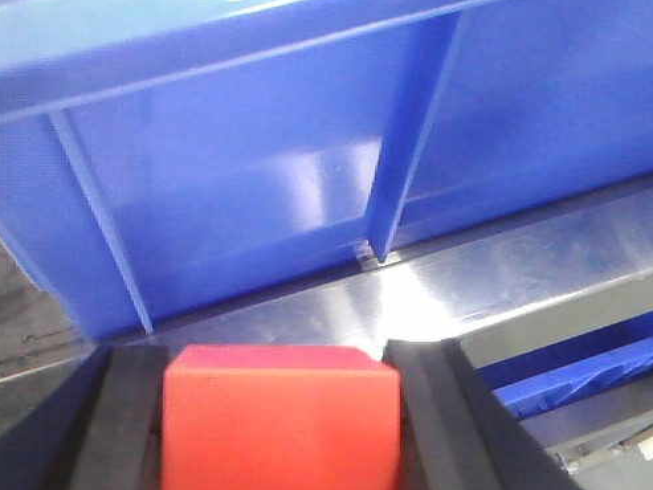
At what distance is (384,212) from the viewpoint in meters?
0.252

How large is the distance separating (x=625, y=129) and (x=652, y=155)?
0.129 ft

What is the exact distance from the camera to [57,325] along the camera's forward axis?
0.867ft

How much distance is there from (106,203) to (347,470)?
12.3 centimetres

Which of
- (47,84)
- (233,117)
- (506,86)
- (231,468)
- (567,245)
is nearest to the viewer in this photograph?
(231,468)

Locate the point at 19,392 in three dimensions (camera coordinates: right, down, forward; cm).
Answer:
(-11.4, 5.5, 23.6)

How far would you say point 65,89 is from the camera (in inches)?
5.35

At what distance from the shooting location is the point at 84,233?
0.663 ft

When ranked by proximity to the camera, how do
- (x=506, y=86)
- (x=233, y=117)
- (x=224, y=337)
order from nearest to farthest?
1. (x=233, y=117)
2. (x=506, y=86)
3. (x=224, y=337)

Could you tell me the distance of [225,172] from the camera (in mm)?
203

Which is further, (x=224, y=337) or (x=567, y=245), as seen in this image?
(x=567, y=245)

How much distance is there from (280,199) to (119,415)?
0.457 ft

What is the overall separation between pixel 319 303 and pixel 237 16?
149 millimetres

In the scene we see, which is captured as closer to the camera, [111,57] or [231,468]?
[231,468]

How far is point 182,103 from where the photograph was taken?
6.70 inches

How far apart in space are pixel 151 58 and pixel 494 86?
12.3cm

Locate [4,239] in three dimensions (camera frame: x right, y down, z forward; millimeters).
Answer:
(-96, -2, 188)

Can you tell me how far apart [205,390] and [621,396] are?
78.5cm

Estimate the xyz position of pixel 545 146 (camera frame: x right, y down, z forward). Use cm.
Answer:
(8.6, -3.9, 26.6)

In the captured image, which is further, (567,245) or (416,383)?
(567,245)

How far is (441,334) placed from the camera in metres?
0.262

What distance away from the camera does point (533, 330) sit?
0.292m

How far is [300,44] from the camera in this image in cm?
15.1
